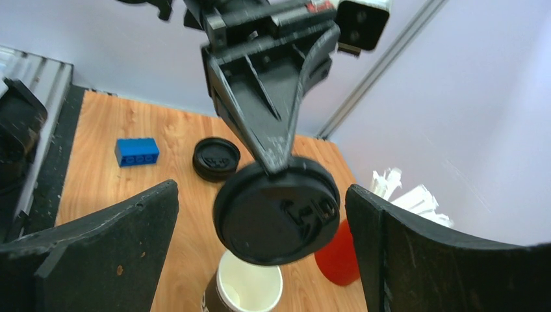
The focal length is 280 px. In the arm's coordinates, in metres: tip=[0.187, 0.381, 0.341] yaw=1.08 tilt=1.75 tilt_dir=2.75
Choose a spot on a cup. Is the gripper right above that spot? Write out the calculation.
Cup: at (243, 289)
Spot straight below the gripper: (233, 225)
Error right in the picture ≈ 0.089 m
Error up in the picture ≈ 0.061 m (measured parallel to the ground, though from here the point appears below the landing spot)
Picture right, in the arm's axes = (cos(yaw), sin(yaw)) = (cos(1.08), sin(1.08)) = (0.471, 0.882)
Picture up, in the arm's axes = (-sin(yaw), cos(yaw)) = (-0.882, 0.471)
Move = error right · picture right + error up · picture up = 0.089 · (0.471, 0.882) + 0.061 · (-0.882, 0.471) = (-0.012, 0.107) m
New position = tip + move = (0.187, 0.381) + (-0.012, 0.107) = (0.175, 0.488) m
Length of the move = √((-0.012)² + 0.107²) = 0.108 m
Lined up (within 0.02 m)? 0.108 ≥ 0.02, so no
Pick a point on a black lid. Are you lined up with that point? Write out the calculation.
Black lid: at (217, 155)
Spot straight below the gripper: (233, 225)
Error right in the picture ≈ 0.023 m (measured parallel to the ground, though from here the point appears left of the landing spot)
Error up in the picture ≈ 0.337 m
Picture right, in the arm's axes = (cos(yaw), sin(yaw)) = (cos(1.08), sin(1.08)) = (0.471, 0.882)
Picture up, in the arm's axes = (-sin(yaw), cos(yaw)) = (-0.882, 0.471)
Move = error right · picture right + error up · picture up = 0.023 · (0.471, 0.882) + 0.337 · (-0.882, 0.471) = (-0.286, 0.179) m
New position = tip + move = (0.187, 0.381) + (-0.286, 0.179) = (-0.099, 0.560) m
Length of the move = √((-0.286)² + 0.179²) = 0.337 m
Lined up (within 0.02 m)? 0.337 ≥ 0.02, so no
